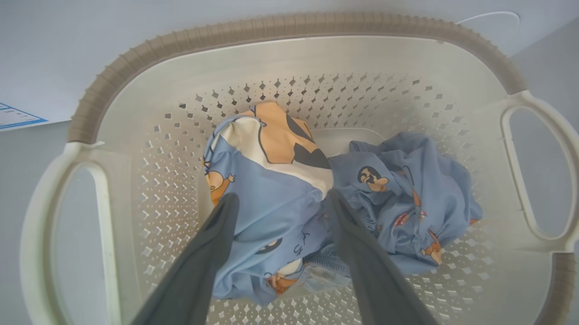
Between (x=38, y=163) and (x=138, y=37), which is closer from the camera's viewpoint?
(x=138, y=37)

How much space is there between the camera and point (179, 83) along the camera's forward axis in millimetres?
140

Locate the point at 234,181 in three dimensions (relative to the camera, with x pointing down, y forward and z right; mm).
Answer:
(18, 163, -38)

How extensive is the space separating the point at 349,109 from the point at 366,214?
0.102m

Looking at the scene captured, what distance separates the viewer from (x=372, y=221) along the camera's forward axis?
7.91 inches

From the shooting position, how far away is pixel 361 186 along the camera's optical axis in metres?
0.198

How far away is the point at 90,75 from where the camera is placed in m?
0.144

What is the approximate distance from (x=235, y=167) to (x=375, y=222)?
131 mm

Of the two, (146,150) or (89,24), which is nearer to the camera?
(89,24)

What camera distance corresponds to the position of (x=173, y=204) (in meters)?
0.174

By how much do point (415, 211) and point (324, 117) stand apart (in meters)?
0.120

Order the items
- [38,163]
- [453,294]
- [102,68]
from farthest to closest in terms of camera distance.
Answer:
[38,163]
[453,294]
[102,68]

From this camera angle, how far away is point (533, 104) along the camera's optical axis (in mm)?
142

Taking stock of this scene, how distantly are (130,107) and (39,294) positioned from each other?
97mm

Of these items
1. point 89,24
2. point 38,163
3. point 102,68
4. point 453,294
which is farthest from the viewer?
point 38,163

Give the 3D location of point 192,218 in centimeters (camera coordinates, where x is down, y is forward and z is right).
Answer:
(5.4, 19.7, -8.4)

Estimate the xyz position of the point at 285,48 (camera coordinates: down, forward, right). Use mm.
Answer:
(-70, 145, -2)

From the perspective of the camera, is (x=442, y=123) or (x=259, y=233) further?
(x=442, y=123)

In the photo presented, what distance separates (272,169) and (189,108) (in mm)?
73

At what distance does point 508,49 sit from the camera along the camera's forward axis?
0.221 meters

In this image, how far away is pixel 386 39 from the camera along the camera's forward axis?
15.1cm

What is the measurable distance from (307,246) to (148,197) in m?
0.119

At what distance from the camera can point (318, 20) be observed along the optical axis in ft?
0.446
